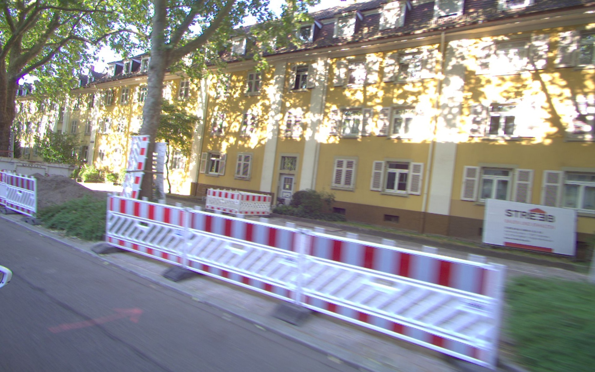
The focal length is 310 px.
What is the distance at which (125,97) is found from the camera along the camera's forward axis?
3048 centimetres

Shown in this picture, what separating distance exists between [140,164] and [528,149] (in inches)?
608

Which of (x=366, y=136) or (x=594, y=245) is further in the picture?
(x=366, y=136)

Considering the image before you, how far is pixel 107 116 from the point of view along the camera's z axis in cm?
3203

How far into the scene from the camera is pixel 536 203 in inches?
521

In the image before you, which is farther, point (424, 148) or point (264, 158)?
point (264, 158)

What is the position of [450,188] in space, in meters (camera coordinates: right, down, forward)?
(7.41, -0.26, 14.91)

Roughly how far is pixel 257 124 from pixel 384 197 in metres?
10.3

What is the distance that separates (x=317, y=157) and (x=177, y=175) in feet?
43.3

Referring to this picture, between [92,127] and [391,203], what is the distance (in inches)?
1308

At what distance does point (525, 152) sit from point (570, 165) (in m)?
1.63

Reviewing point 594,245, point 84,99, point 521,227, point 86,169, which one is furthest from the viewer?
point 84,99

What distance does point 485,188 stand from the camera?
1465 cm

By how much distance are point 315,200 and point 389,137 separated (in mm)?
5384

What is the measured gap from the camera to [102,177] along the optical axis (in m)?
28.2

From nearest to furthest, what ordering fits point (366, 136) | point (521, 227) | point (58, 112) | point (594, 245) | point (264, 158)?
1. point (594, 245)
2. point (521, 227)
3. point (366, 136)
4. point (264, 158)
5. point (58, 112)

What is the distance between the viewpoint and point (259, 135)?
21.4 meters

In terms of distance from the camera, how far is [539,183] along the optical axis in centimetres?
1322

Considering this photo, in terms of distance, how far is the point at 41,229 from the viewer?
7330 mm

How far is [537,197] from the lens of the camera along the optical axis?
1322 centimetres

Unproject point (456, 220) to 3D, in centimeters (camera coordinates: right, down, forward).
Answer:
(757, 121, 1470)

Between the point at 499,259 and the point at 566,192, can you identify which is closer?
the point at 499,259

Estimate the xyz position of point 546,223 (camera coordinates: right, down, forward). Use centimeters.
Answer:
(978, 109, 1210)
